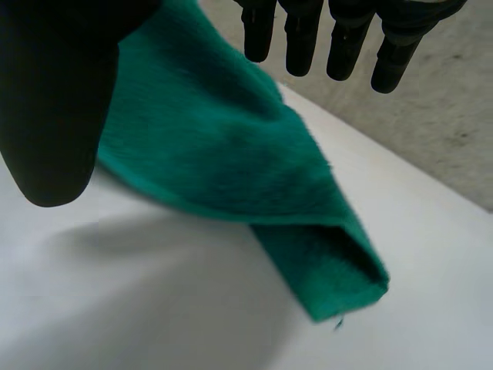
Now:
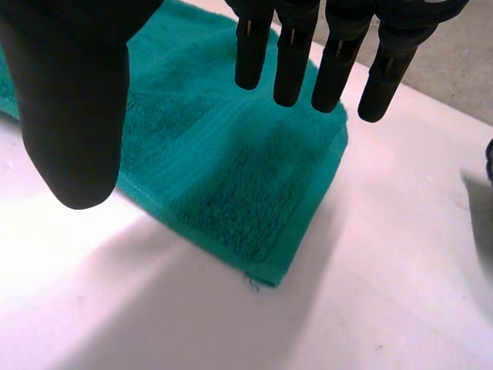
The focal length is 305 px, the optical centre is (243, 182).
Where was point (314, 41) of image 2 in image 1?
[378, 142]
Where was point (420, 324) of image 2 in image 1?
out of view
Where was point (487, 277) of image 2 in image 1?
out of view
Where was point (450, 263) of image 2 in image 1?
out of view
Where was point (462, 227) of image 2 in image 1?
out of view
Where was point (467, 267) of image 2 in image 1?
out of view
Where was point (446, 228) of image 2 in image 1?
out of view
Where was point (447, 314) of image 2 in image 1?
out of view
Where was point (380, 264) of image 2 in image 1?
out of view
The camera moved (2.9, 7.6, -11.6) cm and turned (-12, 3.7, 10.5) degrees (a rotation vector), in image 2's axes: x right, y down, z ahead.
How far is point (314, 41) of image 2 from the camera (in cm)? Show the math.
In image 1: (378, 142)
Lens distortion: small
Without the rotation = (378, 142) rotated by (12, -3.7, -10.5) degrees = (347, 53)
Shift in x = 347 − 314 = 33 px
Pixels from centre = 347 − 243 = 104 px
Depth = (focal length × move right − pixels from centre × move ahead) ÷ shift = (305 × 2.9 − 104 × (-11.6)) ÷ 33 = (884.5 − (-1206.4)) ÷ 33 = 2090.9 ÷ 33 = 63.4 cm
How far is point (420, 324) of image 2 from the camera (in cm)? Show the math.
In image 1: out of view, so can't triangulate
Estimated depth ≈ 17.1 cm
